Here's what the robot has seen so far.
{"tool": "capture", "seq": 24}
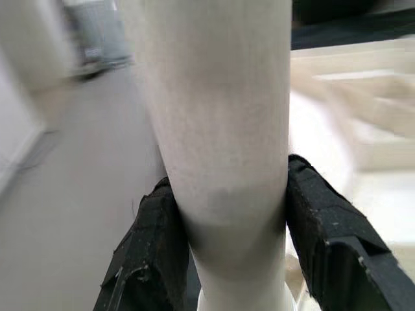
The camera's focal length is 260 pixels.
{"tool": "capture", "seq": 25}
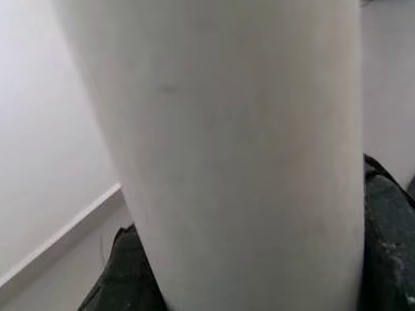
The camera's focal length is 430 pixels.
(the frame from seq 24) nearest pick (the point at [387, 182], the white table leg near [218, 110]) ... white table leg near [218, 110]
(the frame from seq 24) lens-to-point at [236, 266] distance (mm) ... 78
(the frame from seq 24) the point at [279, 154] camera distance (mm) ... 66
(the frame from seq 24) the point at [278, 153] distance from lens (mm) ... 65
